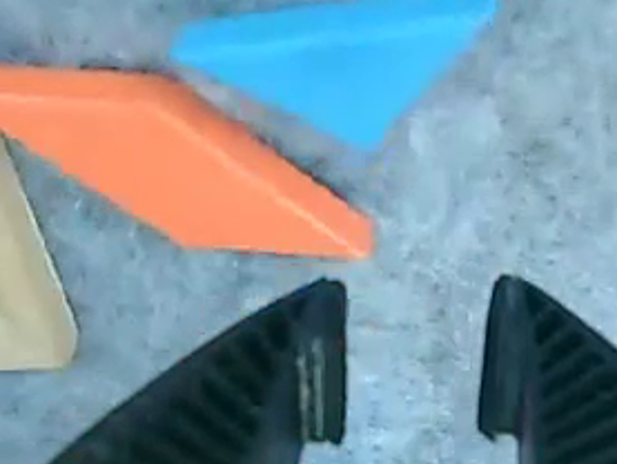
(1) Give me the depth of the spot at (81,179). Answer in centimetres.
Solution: 17.7 centimetres
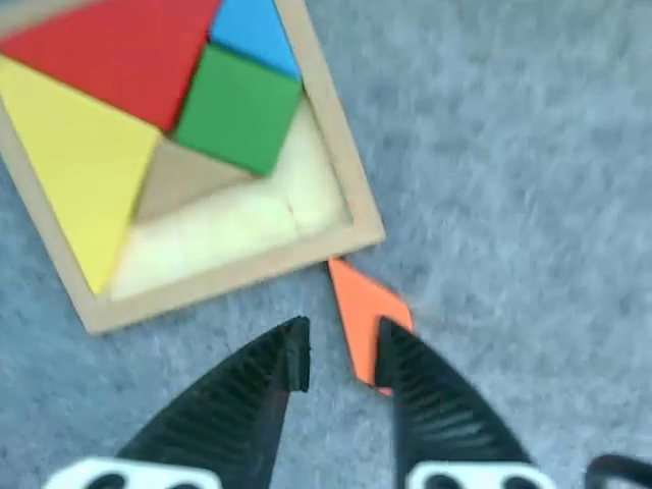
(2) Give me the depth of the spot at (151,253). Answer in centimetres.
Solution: 17.4 centimetres
